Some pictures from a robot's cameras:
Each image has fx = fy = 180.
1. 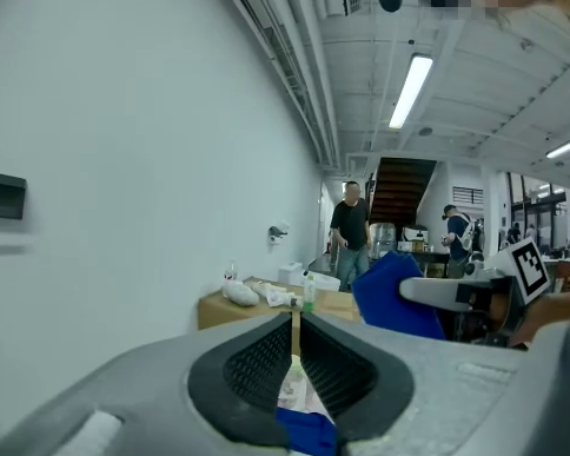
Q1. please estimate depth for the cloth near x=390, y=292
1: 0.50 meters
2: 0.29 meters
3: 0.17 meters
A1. 3

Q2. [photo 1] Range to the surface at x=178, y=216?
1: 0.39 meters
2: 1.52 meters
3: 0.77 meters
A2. 3

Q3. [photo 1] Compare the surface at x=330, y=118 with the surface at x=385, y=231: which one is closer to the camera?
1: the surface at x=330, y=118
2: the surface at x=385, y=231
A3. 1

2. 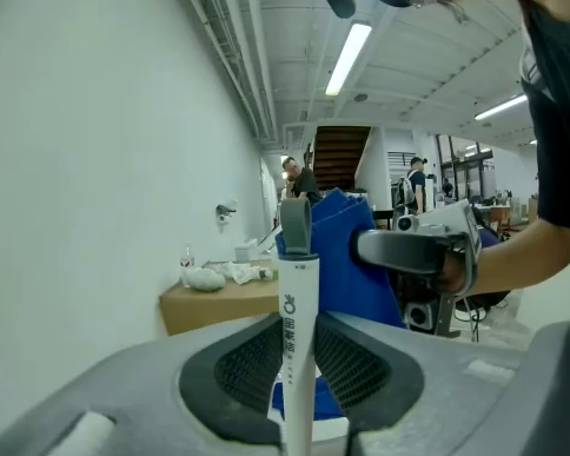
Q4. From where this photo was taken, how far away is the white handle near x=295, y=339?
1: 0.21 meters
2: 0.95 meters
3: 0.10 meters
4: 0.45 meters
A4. 3

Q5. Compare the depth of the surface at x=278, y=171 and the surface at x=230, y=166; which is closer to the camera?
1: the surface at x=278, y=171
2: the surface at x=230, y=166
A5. 2

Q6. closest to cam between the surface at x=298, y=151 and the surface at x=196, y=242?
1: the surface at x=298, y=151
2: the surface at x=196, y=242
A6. 2

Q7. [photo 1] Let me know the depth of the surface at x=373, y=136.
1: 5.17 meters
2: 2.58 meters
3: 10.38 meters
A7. 2

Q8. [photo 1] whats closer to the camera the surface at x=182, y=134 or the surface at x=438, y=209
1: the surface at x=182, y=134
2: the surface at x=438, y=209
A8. 1

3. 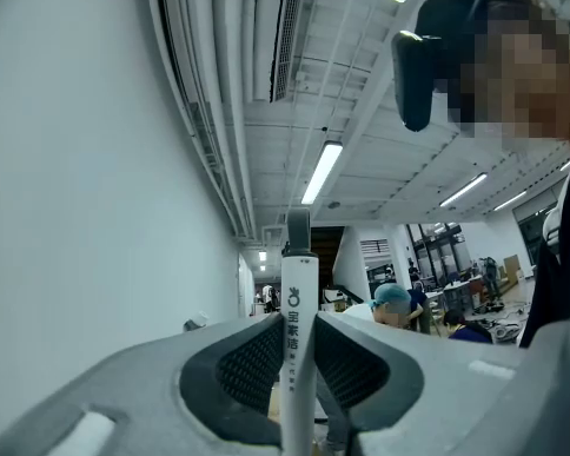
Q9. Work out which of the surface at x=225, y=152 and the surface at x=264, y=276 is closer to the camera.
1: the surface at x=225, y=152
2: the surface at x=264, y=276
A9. 1

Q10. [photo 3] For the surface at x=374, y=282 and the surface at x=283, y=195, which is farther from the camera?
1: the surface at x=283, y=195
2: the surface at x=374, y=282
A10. 2

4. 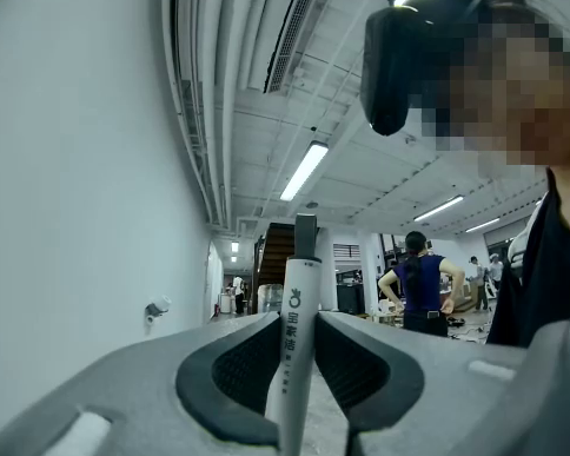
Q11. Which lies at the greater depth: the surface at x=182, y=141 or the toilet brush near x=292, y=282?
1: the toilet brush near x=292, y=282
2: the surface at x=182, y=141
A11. 2

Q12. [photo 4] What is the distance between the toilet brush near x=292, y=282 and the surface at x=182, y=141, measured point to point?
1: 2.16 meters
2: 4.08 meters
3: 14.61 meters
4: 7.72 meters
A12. 1

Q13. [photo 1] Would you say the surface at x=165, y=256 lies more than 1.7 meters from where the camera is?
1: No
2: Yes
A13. 1

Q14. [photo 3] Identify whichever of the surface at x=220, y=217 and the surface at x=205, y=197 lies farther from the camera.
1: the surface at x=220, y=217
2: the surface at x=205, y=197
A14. 1

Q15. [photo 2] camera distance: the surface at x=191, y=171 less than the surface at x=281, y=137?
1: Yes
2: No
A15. 1

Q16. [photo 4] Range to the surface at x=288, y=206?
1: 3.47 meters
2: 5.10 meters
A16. 1

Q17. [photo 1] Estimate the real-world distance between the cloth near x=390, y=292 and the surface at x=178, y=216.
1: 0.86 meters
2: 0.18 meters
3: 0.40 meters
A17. 1

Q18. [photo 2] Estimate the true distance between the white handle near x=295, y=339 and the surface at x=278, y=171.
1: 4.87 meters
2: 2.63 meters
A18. 1

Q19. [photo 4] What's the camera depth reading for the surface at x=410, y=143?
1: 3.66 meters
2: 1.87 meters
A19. 2

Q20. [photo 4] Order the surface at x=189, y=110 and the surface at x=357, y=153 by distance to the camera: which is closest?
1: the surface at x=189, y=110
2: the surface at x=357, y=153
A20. 1

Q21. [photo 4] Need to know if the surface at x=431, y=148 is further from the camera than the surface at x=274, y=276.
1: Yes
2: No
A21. 2

